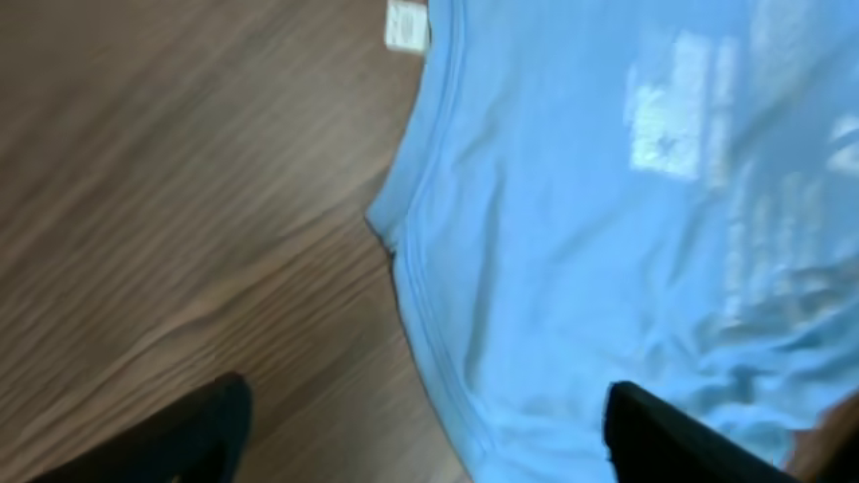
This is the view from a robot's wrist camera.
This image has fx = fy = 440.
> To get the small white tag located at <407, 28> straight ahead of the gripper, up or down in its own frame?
up
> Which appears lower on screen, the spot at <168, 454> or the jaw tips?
the spot at <168, 454>
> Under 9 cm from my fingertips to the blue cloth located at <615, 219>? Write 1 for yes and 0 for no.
0
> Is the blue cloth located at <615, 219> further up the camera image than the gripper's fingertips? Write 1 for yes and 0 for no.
1
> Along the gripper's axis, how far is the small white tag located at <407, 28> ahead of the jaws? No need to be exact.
around 8 in
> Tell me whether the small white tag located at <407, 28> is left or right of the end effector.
left
